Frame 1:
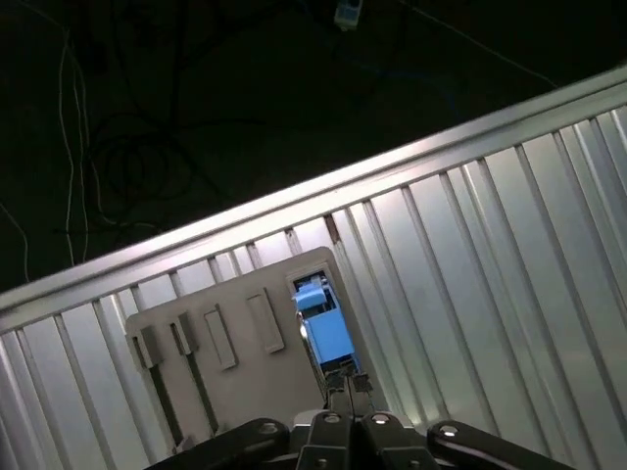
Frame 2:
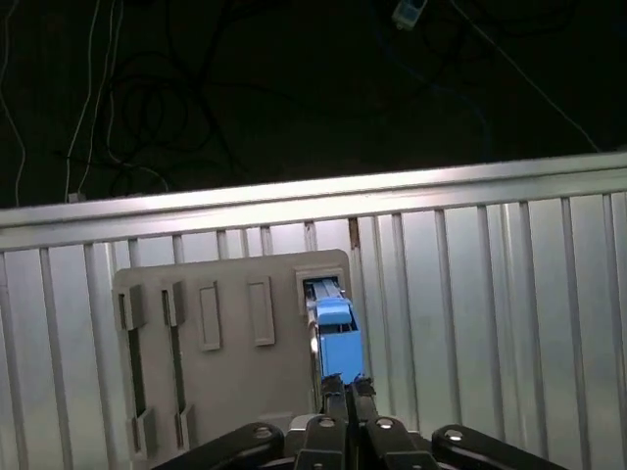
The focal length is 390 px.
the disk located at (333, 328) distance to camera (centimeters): 20.0
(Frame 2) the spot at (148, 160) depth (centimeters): 116.4
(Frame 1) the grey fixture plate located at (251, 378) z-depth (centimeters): 36.2
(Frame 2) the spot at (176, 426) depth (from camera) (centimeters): 32.2
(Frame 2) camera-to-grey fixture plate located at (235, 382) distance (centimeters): 34.3
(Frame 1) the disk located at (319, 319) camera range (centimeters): 21.5
